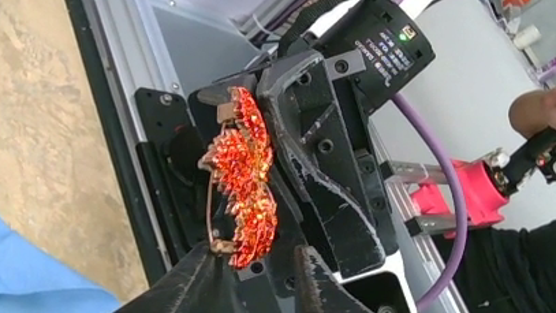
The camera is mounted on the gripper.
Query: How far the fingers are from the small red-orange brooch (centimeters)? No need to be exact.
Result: 3cm
